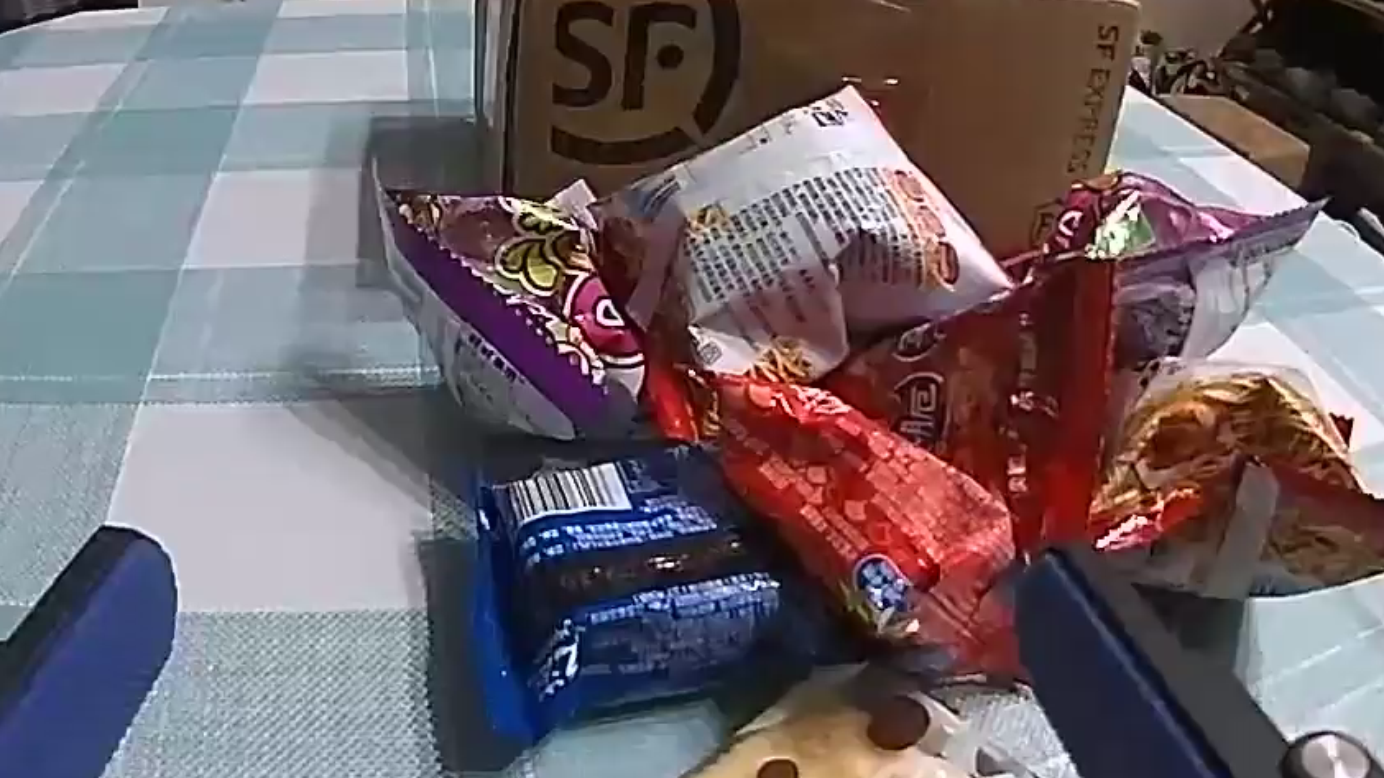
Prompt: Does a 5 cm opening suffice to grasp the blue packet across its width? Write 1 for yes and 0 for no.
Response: 0

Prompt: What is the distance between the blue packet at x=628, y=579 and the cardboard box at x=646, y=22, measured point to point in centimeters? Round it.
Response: about 19 cm

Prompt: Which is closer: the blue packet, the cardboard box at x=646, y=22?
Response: the blue packet

